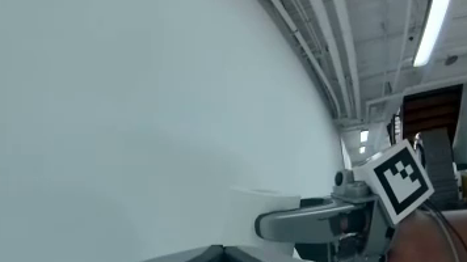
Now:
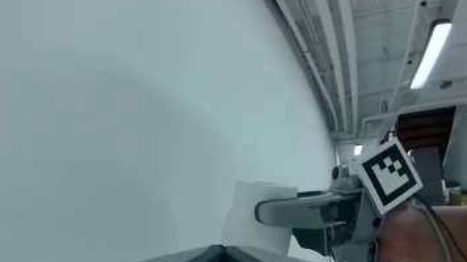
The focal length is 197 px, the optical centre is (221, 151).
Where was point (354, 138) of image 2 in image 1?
[359, 123]
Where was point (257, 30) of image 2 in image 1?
[229, 7]
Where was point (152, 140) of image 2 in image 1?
[55, 131]
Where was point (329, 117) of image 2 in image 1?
[330, 102]
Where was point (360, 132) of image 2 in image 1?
[364, 118]
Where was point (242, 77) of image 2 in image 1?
[202, 55]
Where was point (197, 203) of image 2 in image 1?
[125, 205]
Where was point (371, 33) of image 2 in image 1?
[366, 8]
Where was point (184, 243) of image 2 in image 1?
[105, 253]
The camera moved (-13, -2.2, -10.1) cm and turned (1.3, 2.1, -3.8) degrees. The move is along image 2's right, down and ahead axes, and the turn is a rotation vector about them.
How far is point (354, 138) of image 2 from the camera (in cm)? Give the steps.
Same point in image 1: (359, 123)
Lens distortion: too large to triangulate
Depth by eye ≈ 387.0 cm
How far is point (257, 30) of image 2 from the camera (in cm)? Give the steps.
Same point in image 1: (229, 7)
Lens distortion: too large to triangulate
Depth by eye ≈ 89.3 cm
